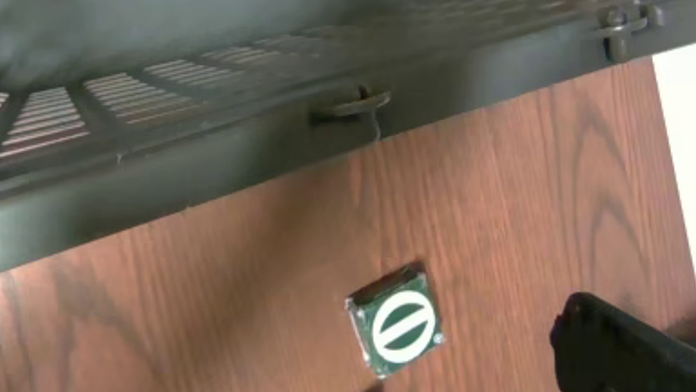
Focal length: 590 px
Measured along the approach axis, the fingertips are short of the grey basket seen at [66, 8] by 291 mm.
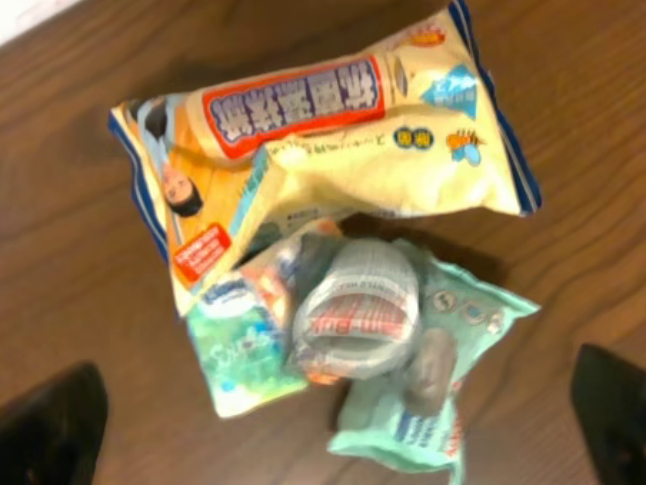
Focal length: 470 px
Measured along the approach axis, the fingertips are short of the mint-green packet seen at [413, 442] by 98 mm.
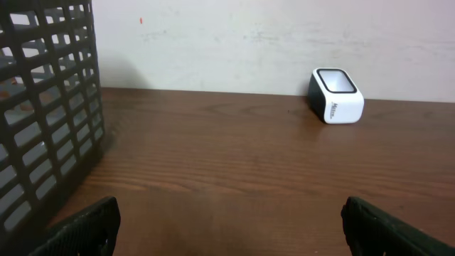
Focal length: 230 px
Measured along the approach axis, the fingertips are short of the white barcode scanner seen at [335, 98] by 381 mm.
